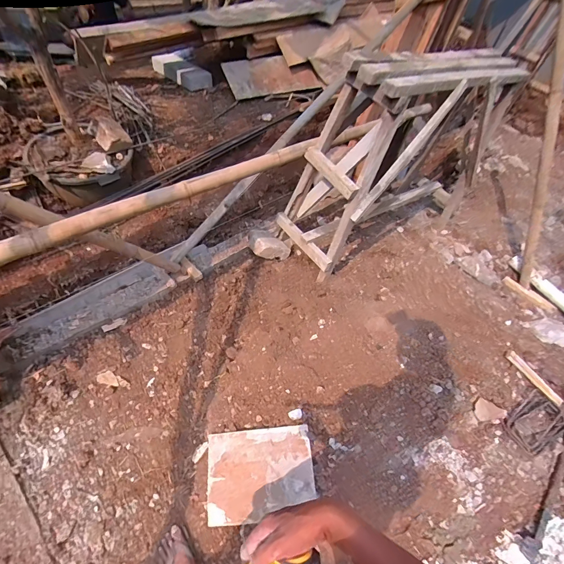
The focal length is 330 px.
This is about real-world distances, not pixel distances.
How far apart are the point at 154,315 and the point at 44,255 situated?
0.62 m

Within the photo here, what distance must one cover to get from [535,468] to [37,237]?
1.82m

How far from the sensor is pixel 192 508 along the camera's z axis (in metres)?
1.21

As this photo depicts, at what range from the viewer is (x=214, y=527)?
113.5 cm

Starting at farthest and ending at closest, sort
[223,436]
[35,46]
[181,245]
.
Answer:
[181,245] > [35,46] > [223,436]

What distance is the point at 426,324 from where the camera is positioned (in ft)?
4.88

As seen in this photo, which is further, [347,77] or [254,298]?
[254,298]

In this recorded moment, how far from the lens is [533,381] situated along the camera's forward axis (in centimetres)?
131.4

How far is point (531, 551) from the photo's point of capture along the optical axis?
1009mm

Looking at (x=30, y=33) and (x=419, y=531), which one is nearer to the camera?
(x=419, y=531)

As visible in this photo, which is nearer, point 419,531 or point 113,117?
point 419,531

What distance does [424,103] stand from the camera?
2.22 metres

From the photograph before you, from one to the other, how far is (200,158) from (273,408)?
5.284 ft

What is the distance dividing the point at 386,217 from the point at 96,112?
206.8 cm

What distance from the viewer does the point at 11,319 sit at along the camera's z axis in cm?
150.4

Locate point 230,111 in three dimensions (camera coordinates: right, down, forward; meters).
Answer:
(-0.364, -1.207, 2.326)

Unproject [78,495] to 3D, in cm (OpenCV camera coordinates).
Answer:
(-76.5, 80.3, 123.5)

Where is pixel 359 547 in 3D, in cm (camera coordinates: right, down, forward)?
(9.9, 33.7, 41.7)

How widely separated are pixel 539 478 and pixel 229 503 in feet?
3.51

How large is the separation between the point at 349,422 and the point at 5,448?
52.38 inches

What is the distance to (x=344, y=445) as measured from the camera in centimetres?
119.5

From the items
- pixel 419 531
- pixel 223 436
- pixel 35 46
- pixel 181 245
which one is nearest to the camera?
pixel 419 531

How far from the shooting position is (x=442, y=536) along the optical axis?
1.05 m
